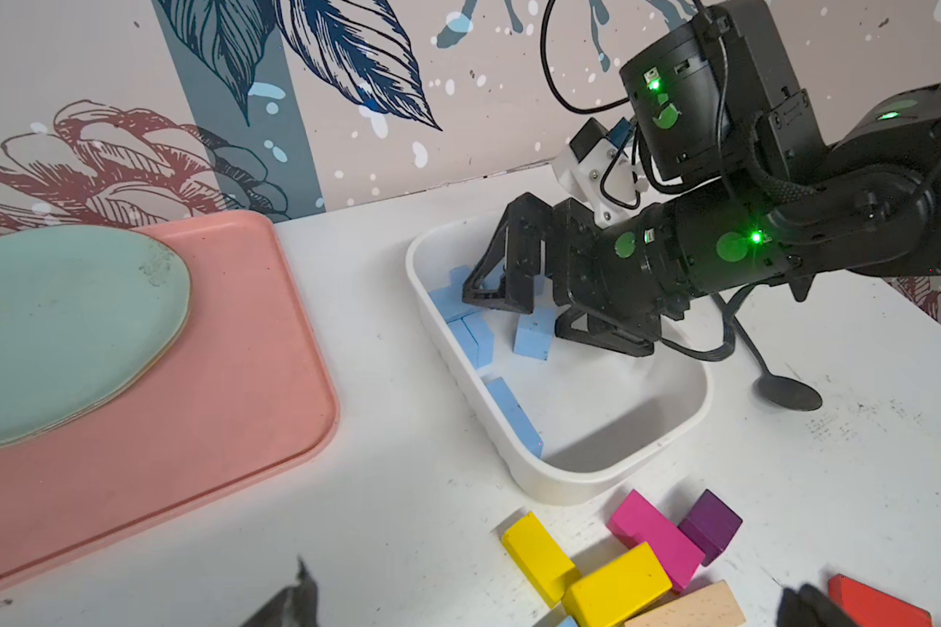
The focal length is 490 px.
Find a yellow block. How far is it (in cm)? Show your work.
Pixel: (628, 582)
Edge pixels: (574, 618), (659, 563)
Apparent span = √((659 − 574)² + (618 − 563)²) = 101 px
Actual span ≈ 6.0 cm
Depth = focal length × actual span ÷ apparent span = 490 × 6.0 ÷ 101 = 29.1 cm
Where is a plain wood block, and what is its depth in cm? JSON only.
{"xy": [701, 616], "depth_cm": 29.9}
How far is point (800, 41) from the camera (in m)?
0.63
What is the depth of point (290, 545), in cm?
30.2
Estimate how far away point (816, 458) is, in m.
0.40
